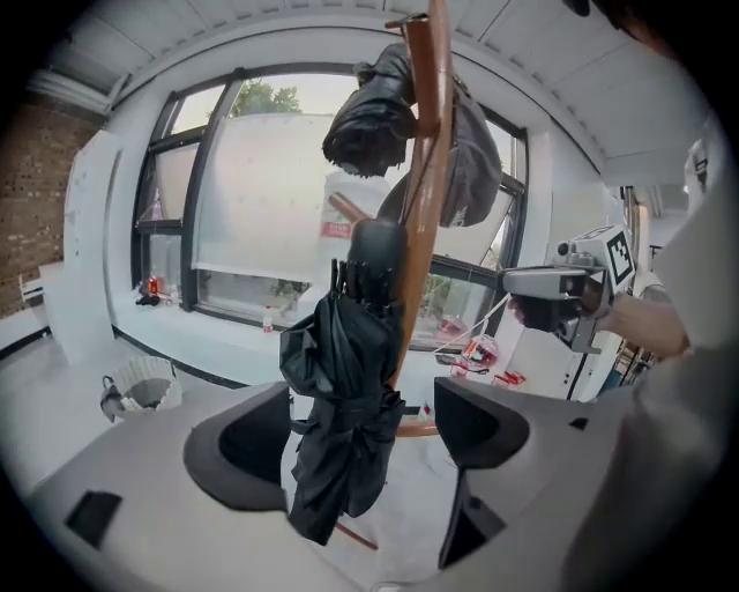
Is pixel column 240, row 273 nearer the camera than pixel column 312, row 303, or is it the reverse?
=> pixel column 312, row 303
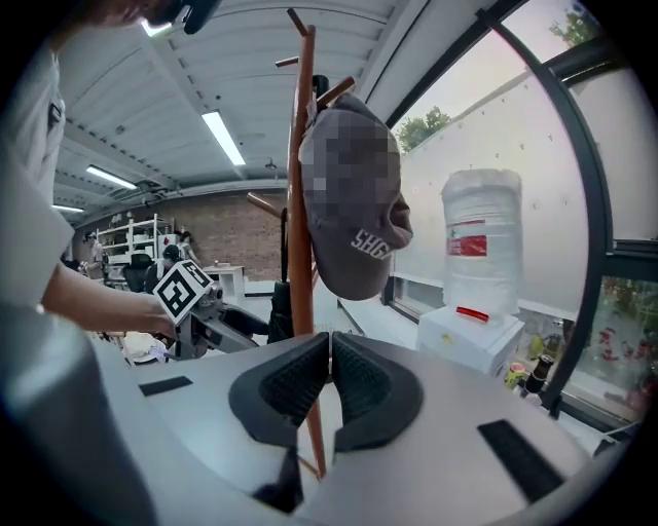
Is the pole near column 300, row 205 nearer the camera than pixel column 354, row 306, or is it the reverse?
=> pole near column 300, row 205
